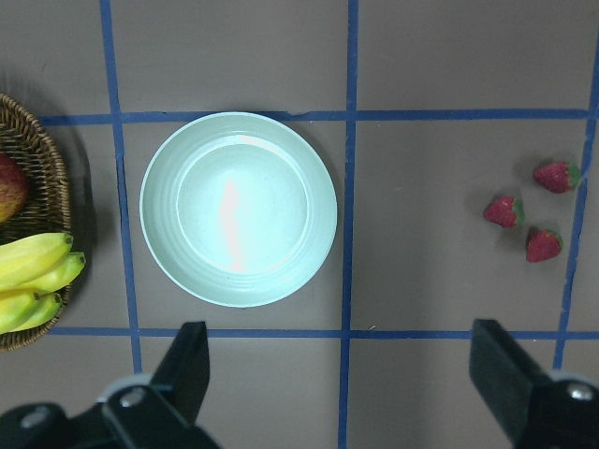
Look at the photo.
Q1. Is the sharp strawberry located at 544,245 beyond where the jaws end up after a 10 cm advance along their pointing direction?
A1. Yes.

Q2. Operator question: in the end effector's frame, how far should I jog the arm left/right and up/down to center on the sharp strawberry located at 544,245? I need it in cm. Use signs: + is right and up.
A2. [+22, -4]

